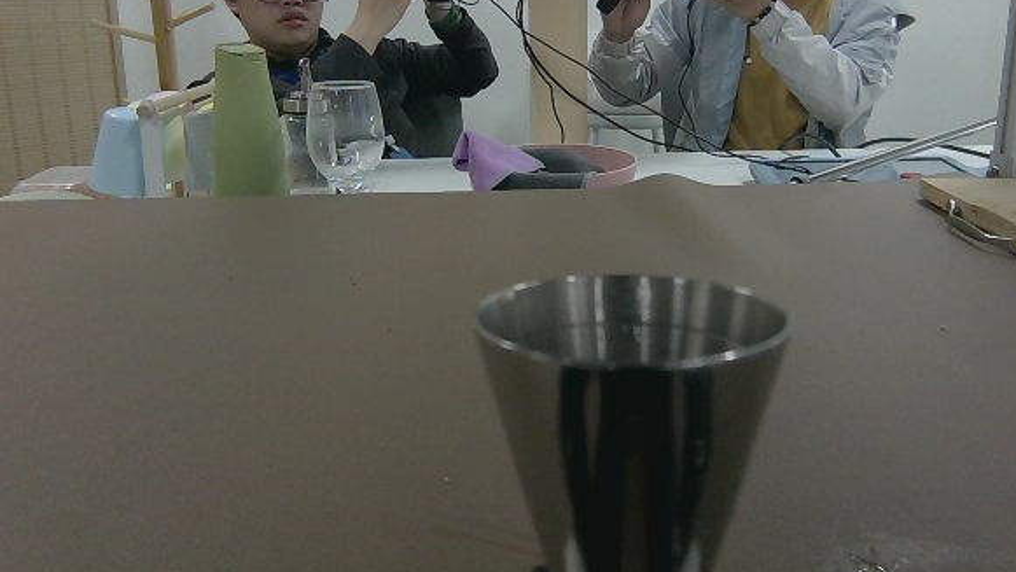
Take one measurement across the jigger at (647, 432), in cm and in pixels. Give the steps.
Physical span ≈ 5.0 cm
Endpoints: (506, 432), (758, 432)
Span in the image = 758 − 506 = 252 px
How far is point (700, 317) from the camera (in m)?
0.193
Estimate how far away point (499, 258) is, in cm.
56.5
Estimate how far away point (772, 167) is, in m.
1.172
